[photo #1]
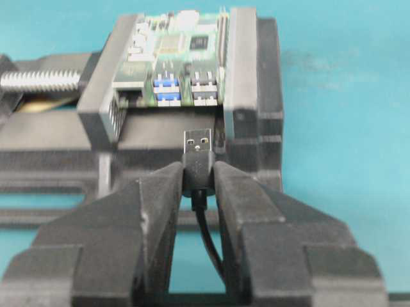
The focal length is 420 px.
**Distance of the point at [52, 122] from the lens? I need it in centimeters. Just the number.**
24.2

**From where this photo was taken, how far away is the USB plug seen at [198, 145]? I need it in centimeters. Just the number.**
16.9

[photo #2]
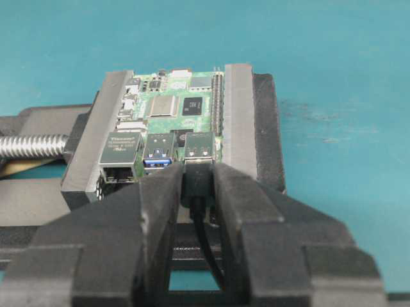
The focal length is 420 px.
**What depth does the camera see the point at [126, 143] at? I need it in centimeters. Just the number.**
19.1

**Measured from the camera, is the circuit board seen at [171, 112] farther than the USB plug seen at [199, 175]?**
yes

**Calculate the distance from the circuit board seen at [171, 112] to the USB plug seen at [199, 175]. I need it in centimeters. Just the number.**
6.9

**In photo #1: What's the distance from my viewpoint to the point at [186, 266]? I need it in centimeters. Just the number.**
19.9

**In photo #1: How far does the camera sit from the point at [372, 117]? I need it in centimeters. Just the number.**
26.2

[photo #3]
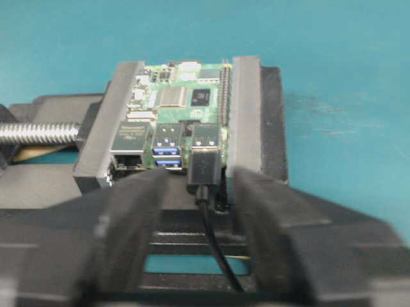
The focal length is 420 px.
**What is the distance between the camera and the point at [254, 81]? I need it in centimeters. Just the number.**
23.8

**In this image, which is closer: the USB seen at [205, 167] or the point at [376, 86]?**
USB seen at [205, 167]

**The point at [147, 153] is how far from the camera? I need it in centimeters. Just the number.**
19.5

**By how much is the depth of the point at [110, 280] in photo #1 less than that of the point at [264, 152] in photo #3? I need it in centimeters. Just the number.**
13.9

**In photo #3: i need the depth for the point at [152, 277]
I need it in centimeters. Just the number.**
20.6

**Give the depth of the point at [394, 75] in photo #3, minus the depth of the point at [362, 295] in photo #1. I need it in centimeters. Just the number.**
25.5

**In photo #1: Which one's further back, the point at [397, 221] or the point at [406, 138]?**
point at [406, 138]

